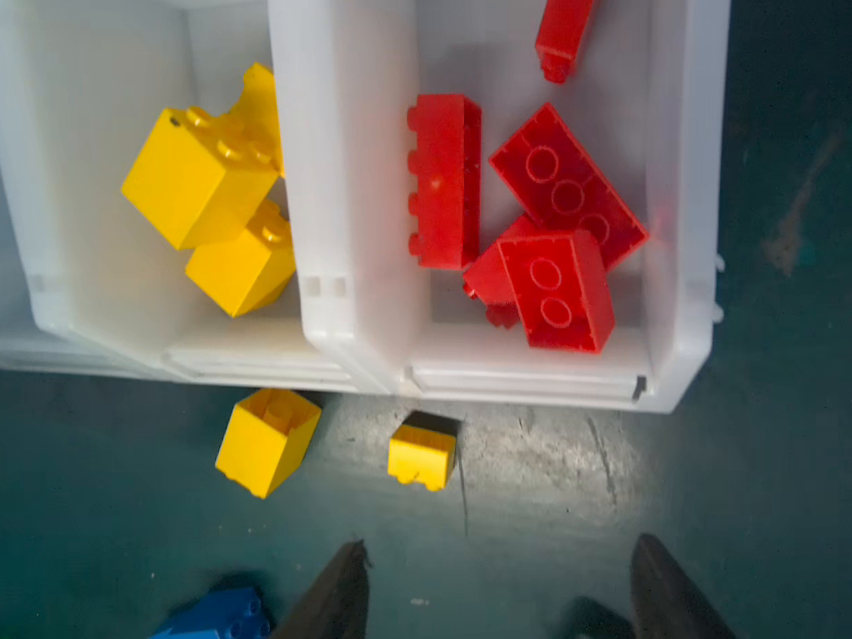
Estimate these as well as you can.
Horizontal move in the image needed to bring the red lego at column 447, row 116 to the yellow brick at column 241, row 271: left.
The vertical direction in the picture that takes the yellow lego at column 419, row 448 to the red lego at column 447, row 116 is up.
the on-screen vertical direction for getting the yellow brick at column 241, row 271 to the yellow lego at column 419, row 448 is down
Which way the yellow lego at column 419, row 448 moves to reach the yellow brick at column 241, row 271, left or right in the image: left.
